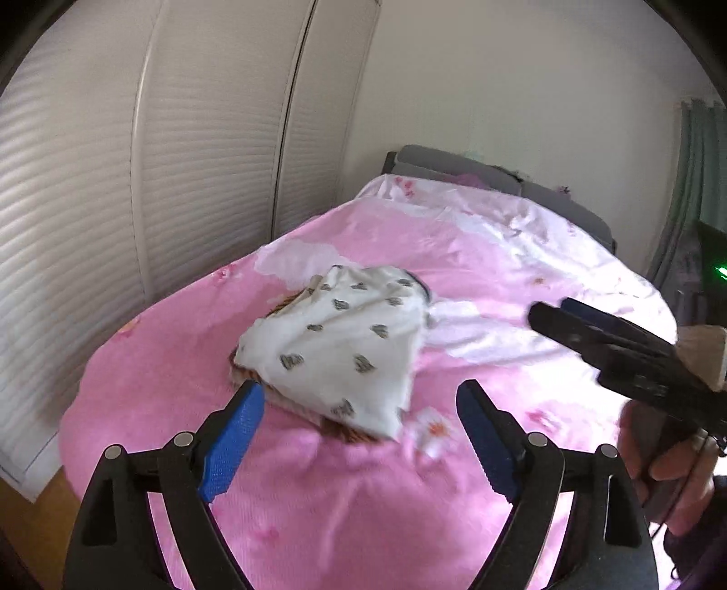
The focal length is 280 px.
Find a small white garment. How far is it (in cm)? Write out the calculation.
Pixel: (336, 345)
Edge pixels: (266, 316), (414, 368)
Apparent size = √((414 - 266)² + (368 - 316)²) = 157 px
Actual size ≈ 16.1 cm
Distance = focal length × actual size / apparent size = 280 × 16.1 / 157 = 28.7 cm
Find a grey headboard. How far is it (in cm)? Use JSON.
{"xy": [455, 166], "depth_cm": 160.6}
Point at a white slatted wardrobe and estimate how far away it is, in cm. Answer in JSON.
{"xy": [136, 182], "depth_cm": 58.6}
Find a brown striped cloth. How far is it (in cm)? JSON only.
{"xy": [350, 434], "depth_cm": 26.7}
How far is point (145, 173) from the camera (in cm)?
60.4
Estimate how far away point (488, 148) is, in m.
1.692
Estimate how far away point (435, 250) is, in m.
0.590
